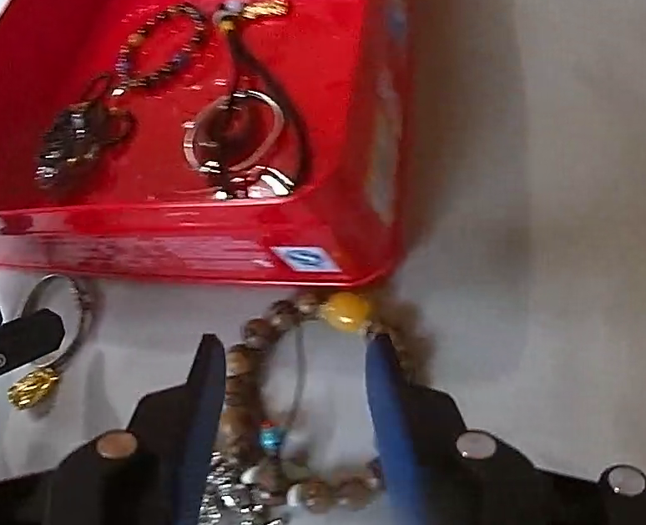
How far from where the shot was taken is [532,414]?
14.4 centimetres

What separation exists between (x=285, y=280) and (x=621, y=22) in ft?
0.594

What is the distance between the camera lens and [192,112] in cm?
24.3

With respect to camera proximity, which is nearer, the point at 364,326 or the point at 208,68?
the point at 364,326

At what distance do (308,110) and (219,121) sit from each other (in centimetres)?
4.3

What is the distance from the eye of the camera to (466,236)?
172 mm

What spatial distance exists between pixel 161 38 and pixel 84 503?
0.919ft

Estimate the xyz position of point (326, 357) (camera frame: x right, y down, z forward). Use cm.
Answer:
(0.1, 3.3, 17.4)

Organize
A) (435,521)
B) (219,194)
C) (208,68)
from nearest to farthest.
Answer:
(435,521) → (219,194) → (208,68)

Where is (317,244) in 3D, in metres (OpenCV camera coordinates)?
(-0.002, -0.005, 0.144)

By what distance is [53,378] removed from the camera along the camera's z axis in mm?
210

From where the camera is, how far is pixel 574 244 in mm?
158

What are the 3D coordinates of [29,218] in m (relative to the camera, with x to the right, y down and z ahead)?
(-0.104, -0.014, 0.161)

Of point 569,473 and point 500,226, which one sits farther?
point 500,226

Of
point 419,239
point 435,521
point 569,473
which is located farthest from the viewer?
point 419,239

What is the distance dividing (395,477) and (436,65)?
17.3 centimetres

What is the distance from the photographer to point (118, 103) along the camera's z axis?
26.8cm

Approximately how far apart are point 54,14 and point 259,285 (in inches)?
10.30

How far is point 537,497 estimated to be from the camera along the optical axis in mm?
65

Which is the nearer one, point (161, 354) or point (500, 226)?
point (500, 226)

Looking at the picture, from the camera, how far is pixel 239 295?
0.195 meters

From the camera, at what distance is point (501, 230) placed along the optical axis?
0.553ft
